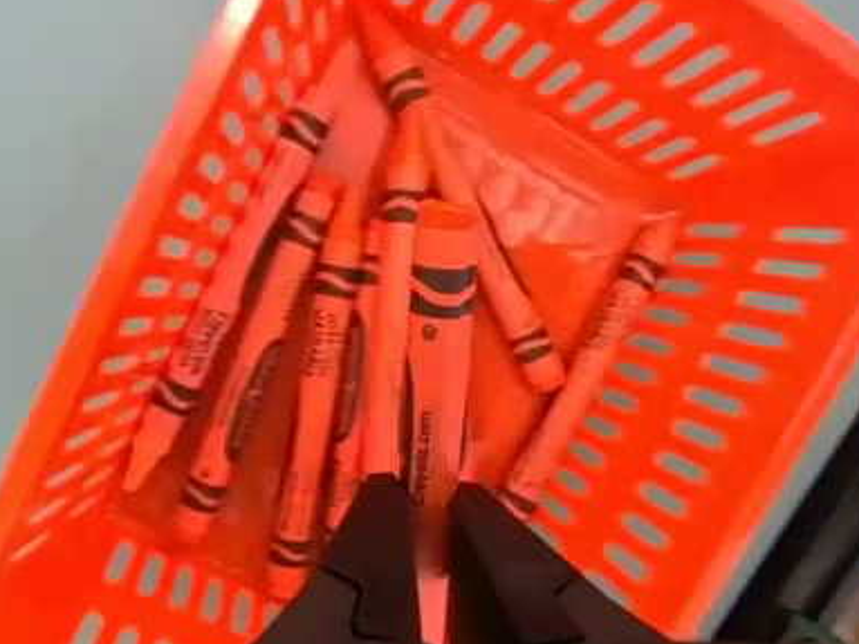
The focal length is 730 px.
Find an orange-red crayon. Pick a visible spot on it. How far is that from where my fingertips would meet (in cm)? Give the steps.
Where the fingertips would meet: at (428, 517), depth ≈ 10.9 cm
Orange-red crayon: at (303, 223), depth ≈ 14.9 cm
Ahead = object depth - fingertip depth = 14.9 - 10.9 = 4.0 cm
Right of the fingertips ≈ -2.1 cm
Down from the fingertips ≈ -5.3 cm
Straight-line distance = √(ahead² + right² + down²) = √(4.0² + (-2.1)² + (-5.3)²) = 7.0 cm
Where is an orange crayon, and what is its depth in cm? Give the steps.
Pixel: (335, 279)
Opposite edges: (280, 597), (351, 186)
Span in the image = √((351 - 280)² + (597 - 186)²) = 417 px
True span ≈ 9.0 cm
Depth = focal length × true span / span in the image = 730 × 9.0 / 417 = 15.8 cm
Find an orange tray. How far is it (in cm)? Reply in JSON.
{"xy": [727, 117], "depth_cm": 13.5}
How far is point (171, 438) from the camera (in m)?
0.153
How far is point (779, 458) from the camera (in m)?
0.124
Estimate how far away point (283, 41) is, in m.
0.122
